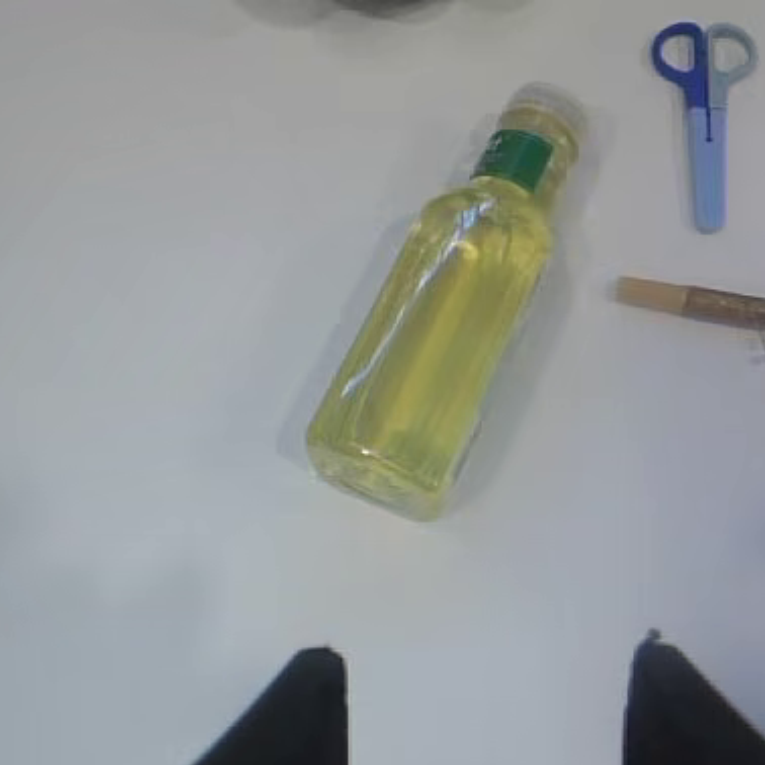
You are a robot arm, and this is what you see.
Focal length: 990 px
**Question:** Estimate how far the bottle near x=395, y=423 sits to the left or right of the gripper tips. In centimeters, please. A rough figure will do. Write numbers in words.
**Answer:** Three centimetres to the left.

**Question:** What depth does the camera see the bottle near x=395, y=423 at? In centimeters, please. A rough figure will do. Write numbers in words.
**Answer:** Thirty-nine centimetres.

